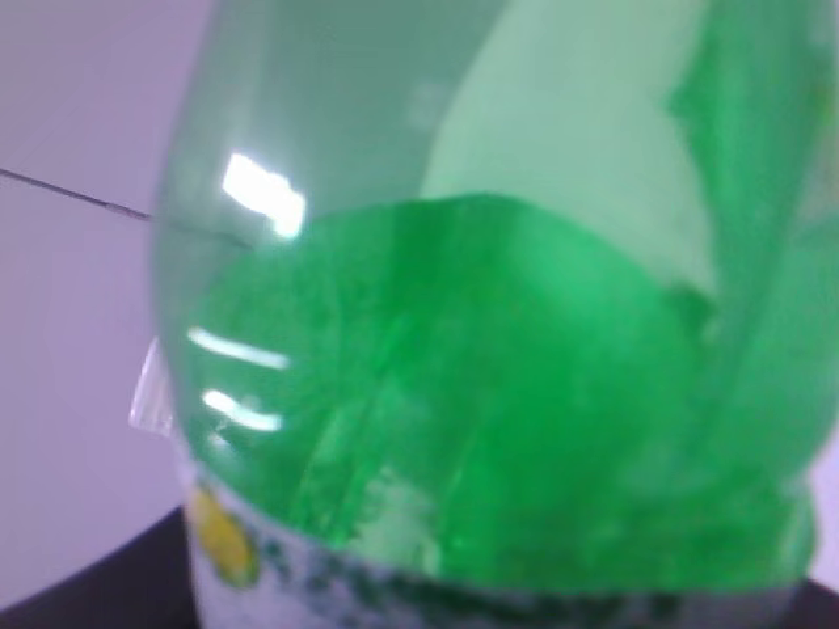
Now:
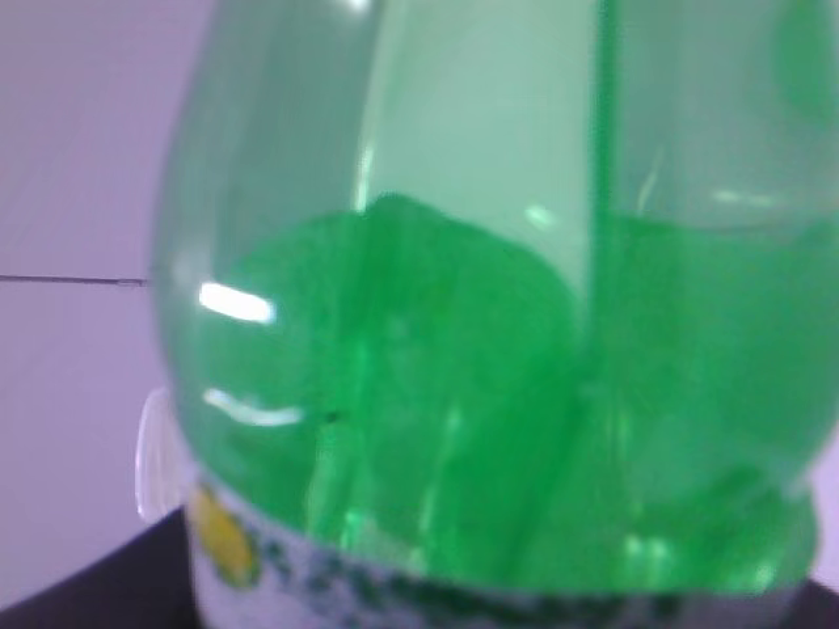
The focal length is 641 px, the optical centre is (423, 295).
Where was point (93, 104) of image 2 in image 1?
[133, 28]
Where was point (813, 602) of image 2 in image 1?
on the gripper
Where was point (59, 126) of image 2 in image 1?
[93, 39]
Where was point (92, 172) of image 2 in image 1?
[112, 92]
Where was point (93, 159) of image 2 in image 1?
[117, 80]
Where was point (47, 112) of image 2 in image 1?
[86, 22]
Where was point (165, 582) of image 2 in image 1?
on the gripper
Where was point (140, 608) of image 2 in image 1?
on the gripper
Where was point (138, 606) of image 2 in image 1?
on the gripper
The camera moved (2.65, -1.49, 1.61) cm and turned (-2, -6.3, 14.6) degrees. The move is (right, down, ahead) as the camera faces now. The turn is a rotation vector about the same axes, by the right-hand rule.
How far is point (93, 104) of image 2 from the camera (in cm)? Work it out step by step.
In image 1: (133, 28)
Lens distortion: small
Without the rotation = (133, 28) rotated by (2, 6.3, -14.6) degrees = (153, 86)
Shift in x = 153 - 93 = 60 px
Pixels from centre = 153 - 423 = -270 px
Depth = (focal length * move right - pixels from centre * move ahead) / shift = (641 * 2.65 - (-270) * 1.61) / 60 = (1698.65 - (-434.7)) / 60 = 2133.35 / 60 = 35.6 cm
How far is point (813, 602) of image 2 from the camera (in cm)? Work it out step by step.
In image 1: it moves with the camera, so can't triangulate
Depth ~ 6.7 cm
